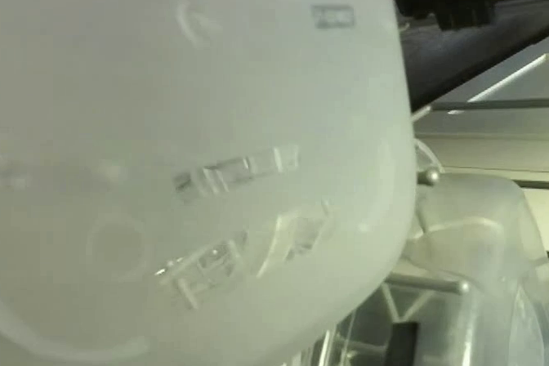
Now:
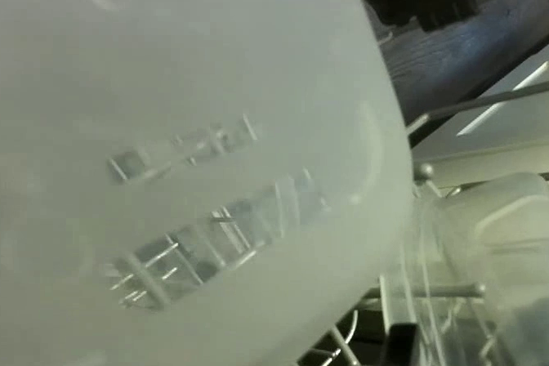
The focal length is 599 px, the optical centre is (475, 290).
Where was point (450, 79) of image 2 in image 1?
[448, 55]
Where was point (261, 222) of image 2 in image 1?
[284, 236]
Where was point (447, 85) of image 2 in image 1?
[444, 61]
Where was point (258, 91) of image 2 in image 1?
[294, 116]
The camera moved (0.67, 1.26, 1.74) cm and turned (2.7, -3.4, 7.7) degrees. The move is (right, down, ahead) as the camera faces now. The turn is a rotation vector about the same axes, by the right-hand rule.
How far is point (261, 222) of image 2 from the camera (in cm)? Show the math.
Same point in image 1: (284, 236)
Lens distortion: small
Without the rotation = (284, 236) rotated by (-2.7, 3.4, -7.7) degrees = (319, 288)
Shift in y = 288 - 222 = 66 px
Pixels from centre = 288 - 290 = -2 px
Depth = (focal length · move down - pixels from centre · move ahead) / shift = (599 · 1.26 - (-2) · 1.74) / 66 = (754.74 - (-3.48)) / 66 = 758.22 / 66 = 11.5 cm
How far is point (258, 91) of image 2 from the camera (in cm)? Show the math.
Same point in image 1: (294, 116)
Lens distortion: small
Without the rotation = (294, 116) rotated by (-2.7, 3.4, -7.7) degrees = (315, 171)
Shift in y = 171 - 91 = 80 px
Pixels from centre = 171 - 290 = -119 px
Depth = (focal length · move down - pixels from centre · move ahead) / shift = (599 · 1.26 - (-119) · 1.74) / 80 = (754.74 - (-207.06)) / 80 = 961.8 / 80 = 12.0 cm
